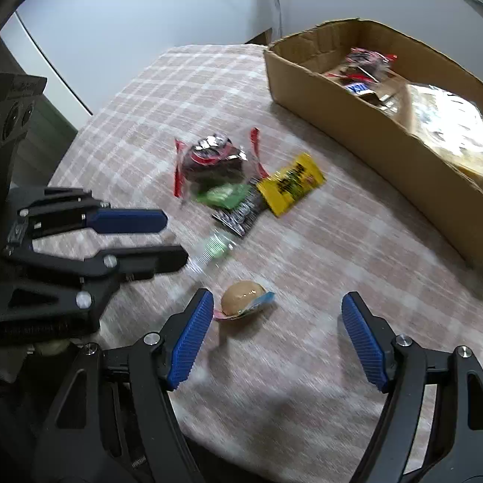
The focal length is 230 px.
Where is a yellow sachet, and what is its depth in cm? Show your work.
Pixel: (298, 178)
Edges: (281, 169), (300, 197)
Size in the image = √((300 − 281)² + (197 − 169)²) = 34 px
Real size ≈ 2.5 cm
Depth = focal length × real size / size in the image = 230 × 2.5 / 34 = 16.9 cm
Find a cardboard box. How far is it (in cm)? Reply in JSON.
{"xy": [446, 197], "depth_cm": 11.4}
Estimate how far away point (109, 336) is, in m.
0.144
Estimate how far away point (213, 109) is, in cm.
21.2
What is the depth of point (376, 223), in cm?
15.4
